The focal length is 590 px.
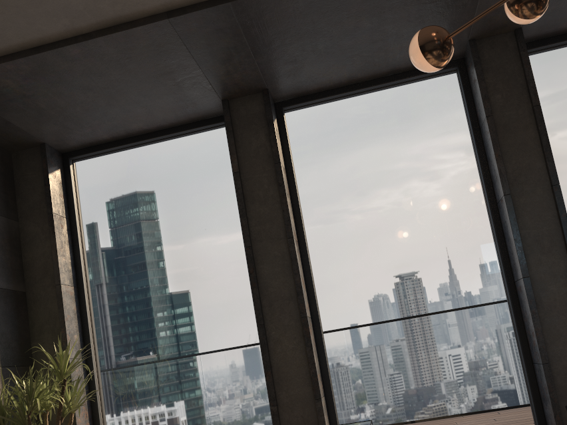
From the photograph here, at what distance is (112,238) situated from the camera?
16.4 ft

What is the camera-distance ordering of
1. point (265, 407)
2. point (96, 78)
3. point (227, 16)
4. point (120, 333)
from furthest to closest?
point (120, 333) → point (265, 407) → point (96, 78) → point (227, 16)

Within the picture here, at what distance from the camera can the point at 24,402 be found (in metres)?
3.90

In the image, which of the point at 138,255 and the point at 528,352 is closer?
the point at 528,352

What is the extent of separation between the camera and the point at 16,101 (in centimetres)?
426

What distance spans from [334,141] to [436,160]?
0.82 meters

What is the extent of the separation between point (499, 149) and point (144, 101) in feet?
8.69

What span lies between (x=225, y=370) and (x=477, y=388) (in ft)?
6.32

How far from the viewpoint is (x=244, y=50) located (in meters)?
4.14

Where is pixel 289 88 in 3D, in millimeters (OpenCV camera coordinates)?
(44, -971, 4773)

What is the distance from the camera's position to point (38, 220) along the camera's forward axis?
4845mm

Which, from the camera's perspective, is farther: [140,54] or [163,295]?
[163,295]

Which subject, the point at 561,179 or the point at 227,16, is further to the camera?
the point at 561,179

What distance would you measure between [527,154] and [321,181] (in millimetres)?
1534

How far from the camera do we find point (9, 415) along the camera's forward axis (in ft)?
12.6

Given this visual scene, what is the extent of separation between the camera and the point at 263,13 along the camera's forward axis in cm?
377

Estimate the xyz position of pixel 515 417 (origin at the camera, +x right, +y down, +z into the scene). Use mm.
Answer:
(1684, 1481, 4134)

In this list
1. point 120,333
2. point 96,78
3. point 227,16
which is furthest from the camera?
point 120,333

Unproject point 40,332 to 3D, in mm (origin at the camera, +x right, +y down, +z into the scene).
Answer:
(-1952, 957, 4623)

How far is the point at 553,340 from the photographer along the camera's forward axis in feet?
13.0

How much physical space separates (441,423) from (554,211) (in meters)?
1.72

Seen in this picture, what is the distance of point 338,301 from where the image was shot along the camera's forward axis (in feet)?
14.9

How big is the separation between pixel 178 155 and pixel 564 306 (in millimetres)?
3217
